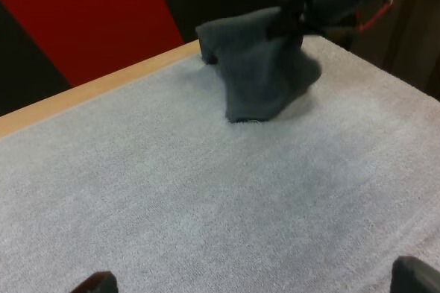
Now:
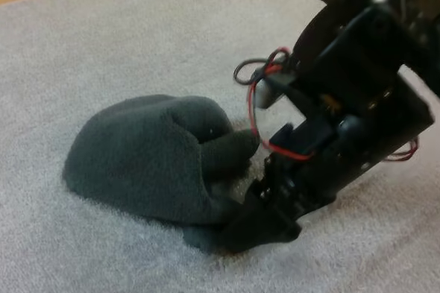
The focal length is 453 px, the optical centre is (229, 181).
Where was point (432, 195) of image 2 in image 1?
out of view
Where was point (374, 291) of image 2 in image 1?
out of view
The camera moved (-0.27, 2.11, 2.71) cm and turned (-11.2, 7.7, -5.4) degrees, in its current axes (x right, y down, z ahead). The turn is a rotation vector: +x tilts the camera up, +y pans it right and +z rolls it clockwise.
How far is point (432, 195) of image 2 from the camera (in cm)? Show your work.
Match in image 1: out of view, so can't triangulate
Estimated depth ≈ 42.0 cm
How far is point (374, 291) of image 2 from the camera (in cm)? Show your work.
Match in image 1: out of view, so can't triangulate
Estimated depth ≈ 34.8 cm
